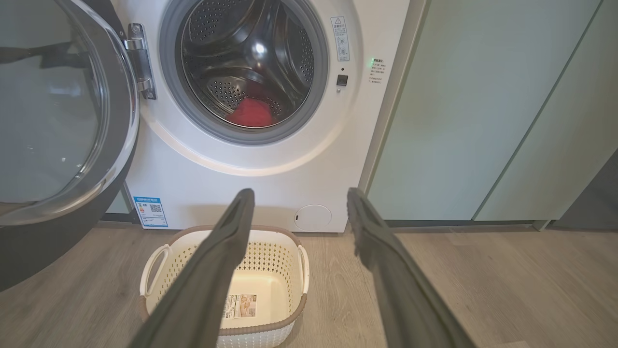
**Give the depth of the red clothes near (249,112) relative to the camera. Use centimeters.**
54.5 cm.

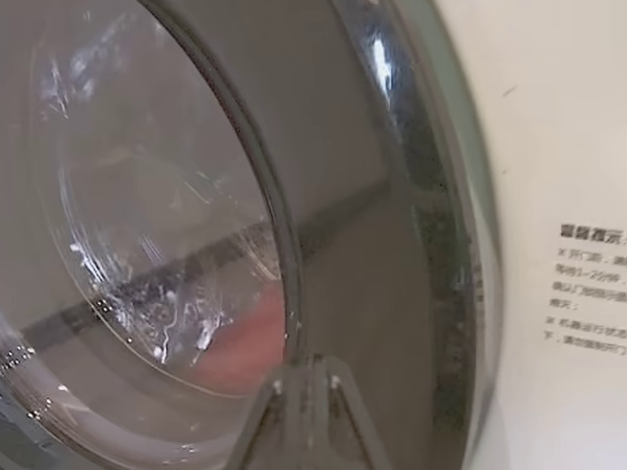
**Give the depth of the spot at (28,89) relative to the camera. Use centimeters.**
37.4 cm.

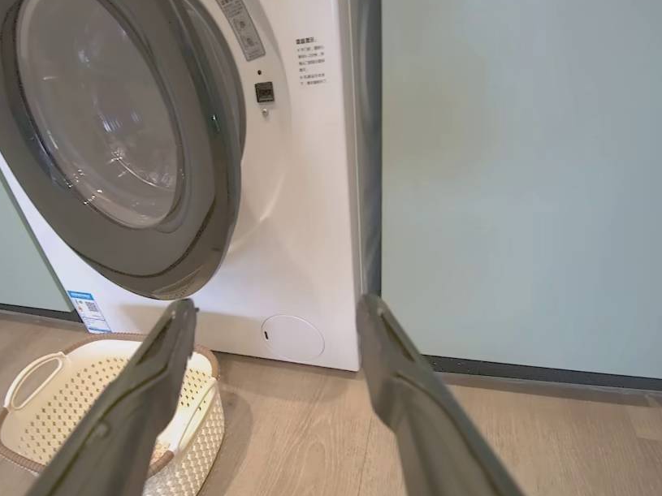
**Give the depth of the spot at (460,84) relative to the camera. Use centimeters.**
42.5 cm.

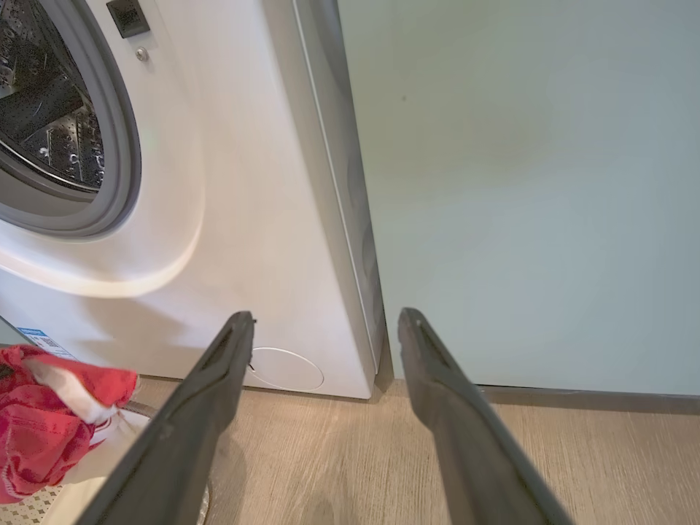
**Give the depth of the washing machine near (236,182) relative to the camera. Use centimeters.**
26.8 cm.

